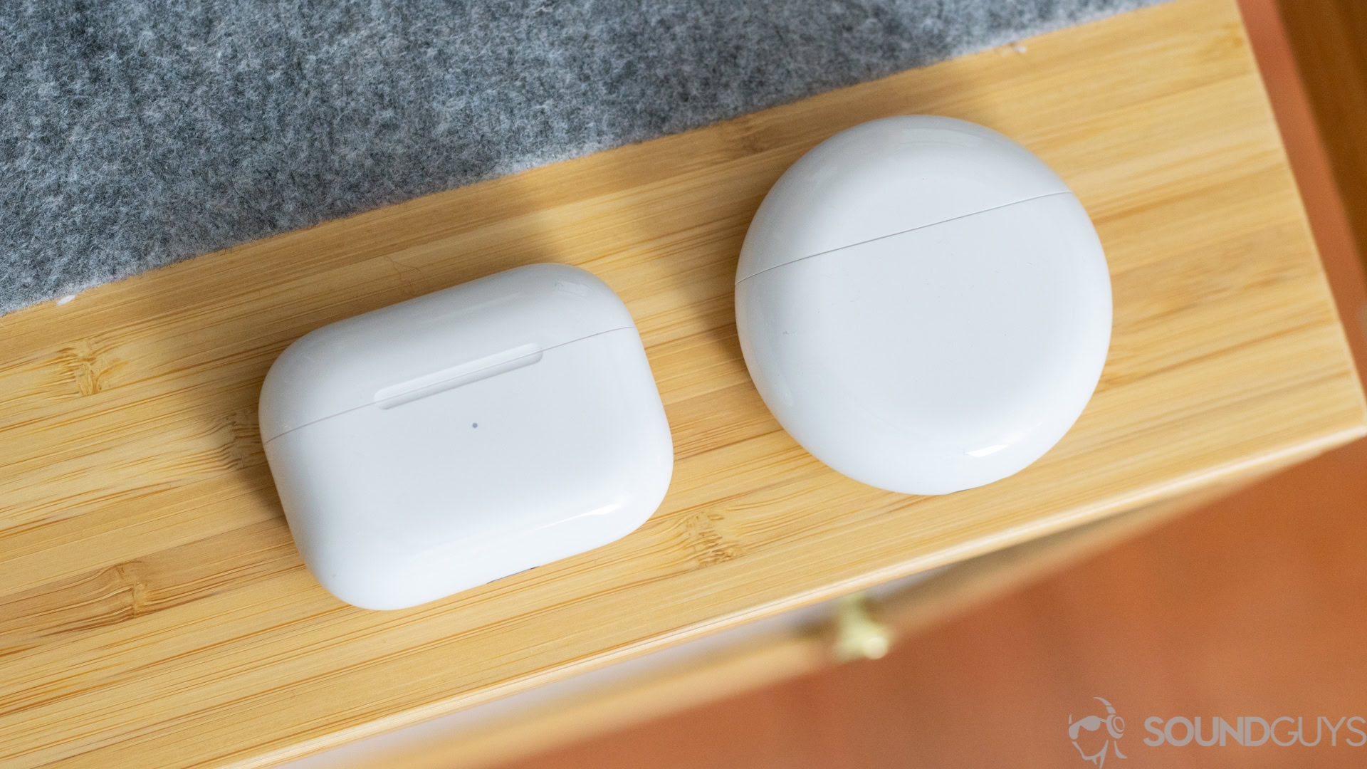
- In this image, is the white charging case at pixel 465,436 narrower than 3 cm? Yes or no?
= no
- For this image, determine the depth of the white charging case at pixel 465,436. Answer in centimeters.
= 14.4
